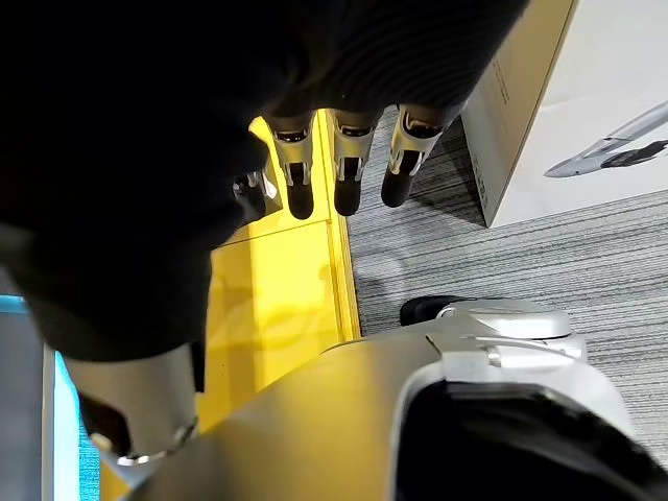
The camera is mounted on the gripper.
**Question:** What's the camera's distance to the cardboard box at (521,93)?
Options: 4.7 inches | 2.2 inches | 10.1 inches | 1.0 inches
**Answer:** 10.1 inches

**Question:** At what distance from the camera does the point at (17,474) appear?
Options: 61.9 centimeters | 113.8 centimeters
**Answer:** 61.9 centimeters

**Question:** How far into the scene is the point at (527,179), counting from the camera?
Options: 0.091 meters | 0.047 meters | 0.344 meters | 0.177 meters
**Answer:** 0.344 meters

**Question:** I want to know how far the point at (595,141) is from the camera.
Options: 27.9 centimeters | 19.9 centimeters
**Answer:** 27.9 centimeters

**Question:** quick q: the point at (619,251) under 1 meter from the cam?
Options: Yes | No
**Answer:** Yes

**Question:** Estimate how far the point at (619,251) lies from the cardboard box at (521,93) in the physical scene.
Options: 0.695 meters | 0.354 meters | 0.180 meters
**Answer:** 0.354 meters

